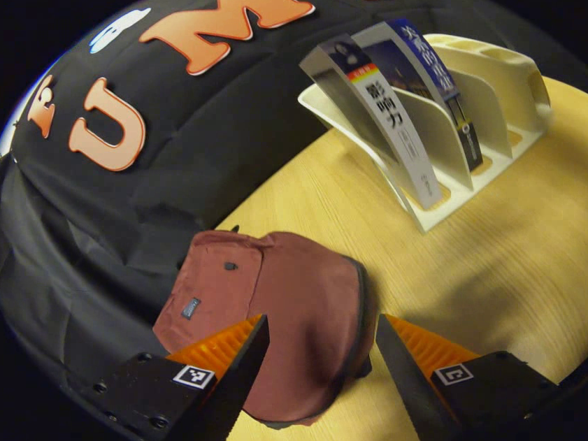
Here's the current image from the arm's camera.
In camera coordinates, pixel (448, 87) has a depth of 175mm.
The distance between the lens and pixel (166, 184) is 613mm.
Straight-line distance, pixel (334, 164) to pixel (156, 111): 493mm.
